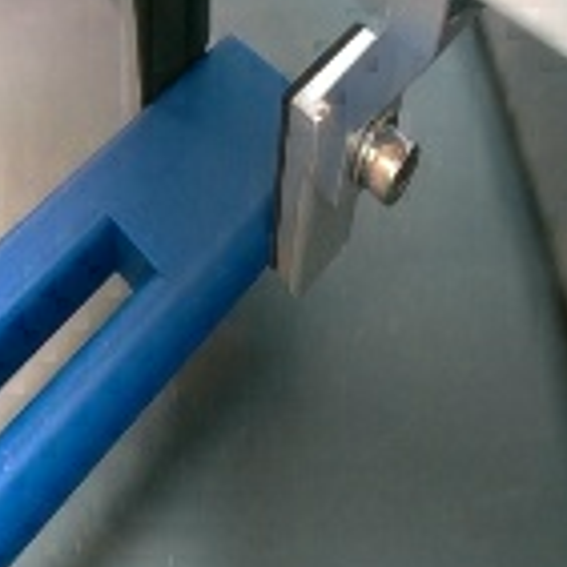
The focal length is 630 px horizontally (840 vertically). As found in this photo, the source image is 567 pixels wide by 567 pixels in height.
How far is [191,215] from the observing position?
0.12m

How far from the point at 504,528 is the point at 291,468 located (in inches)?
1.90

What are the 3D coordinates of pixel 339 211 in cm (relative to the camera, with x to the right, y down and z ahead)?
(1.1, -1.1, 12.7)

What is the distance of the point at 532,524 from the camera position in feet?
0.48

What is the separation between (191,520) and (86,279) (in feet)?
0.16

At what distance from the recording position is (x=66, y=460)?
103mm

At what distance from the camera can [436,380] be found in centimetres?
16.3

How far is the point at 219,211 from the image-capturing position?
0.415 feet

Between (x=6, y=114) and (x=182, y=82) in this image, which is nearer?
(x=182, y=82)

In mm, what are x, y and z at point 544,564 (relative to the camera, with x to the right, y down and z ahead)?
(57, 46, 144)

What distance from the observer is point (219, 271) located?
0.400 feet

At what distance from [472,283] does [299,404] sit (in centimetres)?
5.6

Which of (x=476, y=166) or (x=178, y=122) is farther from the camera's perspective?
(x=476, y=166)

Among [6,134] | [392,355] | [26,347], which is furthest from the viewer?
[6,134]

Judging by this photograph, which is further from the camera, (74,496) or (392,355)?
(392,355)

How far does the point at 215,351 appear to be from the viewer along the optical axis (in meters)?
0.16

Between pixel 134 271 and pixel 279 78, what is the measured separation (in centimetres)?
4.9

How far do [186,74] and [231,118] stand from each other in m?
0.01

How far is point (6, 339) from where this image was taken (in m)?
0.11

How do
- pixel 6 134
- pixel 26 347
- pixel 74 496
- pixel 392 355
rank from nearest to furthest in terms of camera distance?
pixel 26 347 < pixel 74 496 < pixel 392 355 < pixel 6 134

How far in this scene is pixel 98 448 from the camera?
0.11 metres

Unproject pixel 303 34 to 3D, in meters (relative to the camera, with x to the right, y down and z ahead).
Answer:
(0.006, -0.065, 0.221)
